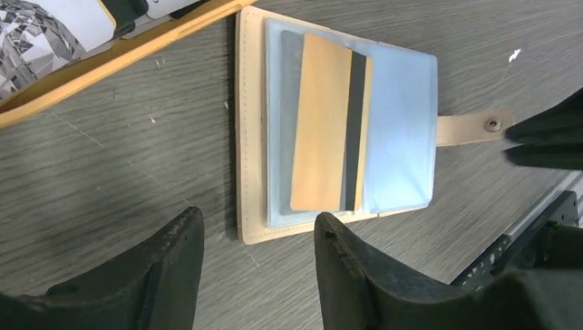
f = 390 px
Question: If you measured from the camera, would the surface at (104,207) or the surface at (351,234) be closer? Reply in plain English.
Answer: The surface at (351,234) is nearer.

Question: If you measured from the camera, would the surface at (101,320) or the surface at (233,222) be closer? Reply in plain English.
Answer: The surface at (101,320) is nearer.

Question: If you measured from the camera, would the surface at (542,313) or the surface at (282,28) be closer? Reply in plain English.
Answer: The surface at (542,313) is nearer.

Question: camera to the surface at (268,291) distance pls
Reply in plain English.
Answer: Roughly 189 millimetres.

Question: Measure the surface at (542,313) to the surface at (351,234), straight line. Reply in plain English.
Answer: I get 81 millimetres.

